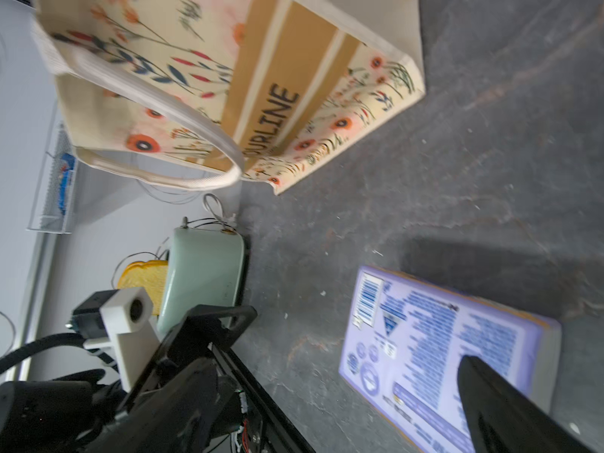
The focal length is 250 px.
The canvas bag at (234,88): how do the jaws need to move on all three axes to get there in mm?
left 101 mm, up 89 mm and forward 213 mm
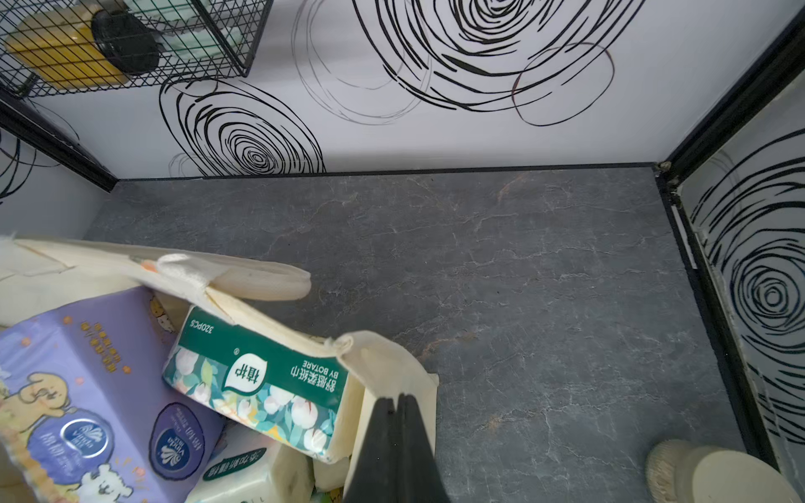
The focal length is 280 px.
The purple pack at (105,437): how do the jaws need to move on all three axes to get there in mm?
left 181 mm, down 87 mm and forward 44 mm
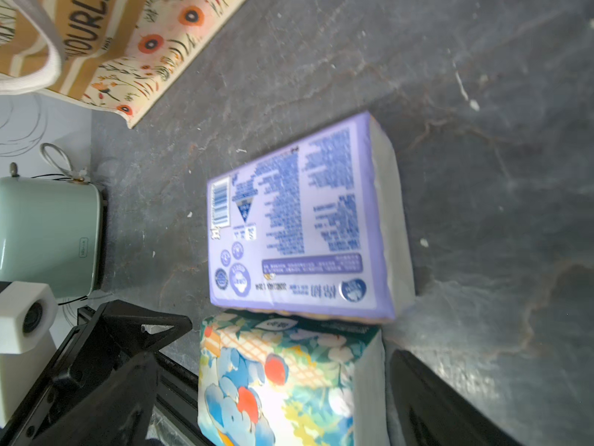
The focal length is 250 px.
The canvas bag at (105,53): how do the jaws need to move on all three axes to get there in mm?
left 205 mm, up 124 mm and forward 290 mm
